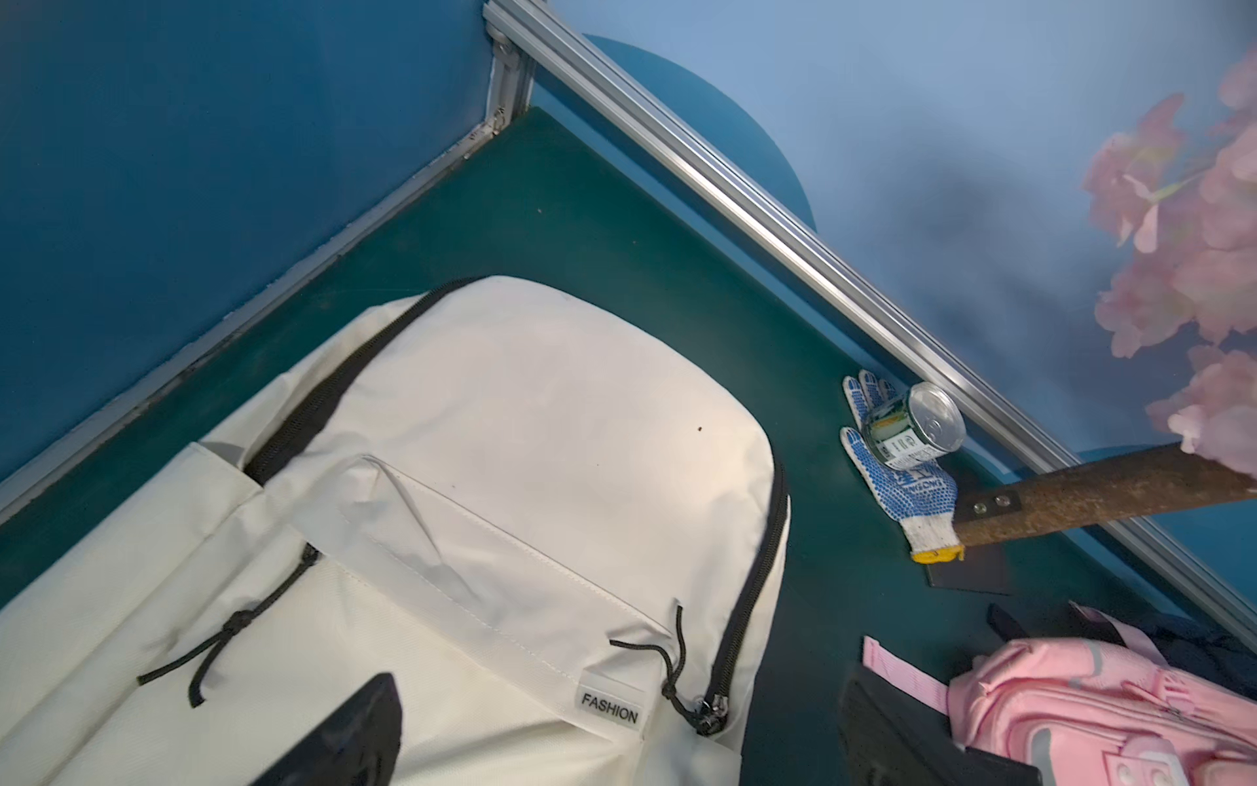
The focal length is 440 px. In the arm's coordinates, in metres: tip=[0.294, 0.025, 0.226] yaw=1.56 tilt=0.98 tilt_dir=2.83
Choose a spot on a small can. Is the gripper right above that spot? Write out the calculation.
Small can: at (914, 430)
Going straight down, the gripper lands at: (491, 650)
Offset right in the picture ≈ 0.383 m
Offset up in the picture ≈ 0.178 m
Picture right, in the arm's axes = (cos(yaw), sin(yaw)) = (cos(1.56), sin(1.56)) = (0.011, 1.000)
Picture up, in the arm's axes = (-sin(yaw), cos(yaw)) = (-1.000, 0.011)
Move = offset right * picture right + offset up * picture up = 0.383 * (0.011, 1.000) + 0.178 * (-1.000, 0.011) = (-0.174, 0.385) m
Goal = tip + move = (0.294, 0.025) + (-0.174, 0.385) = (0.120, 0.410) m
Distance to move = sqrt((-0.174)^2 + 0.385^2) = 0.422 m
Lined up (within 0.02 m)? 0.422 >= 0.02, so no
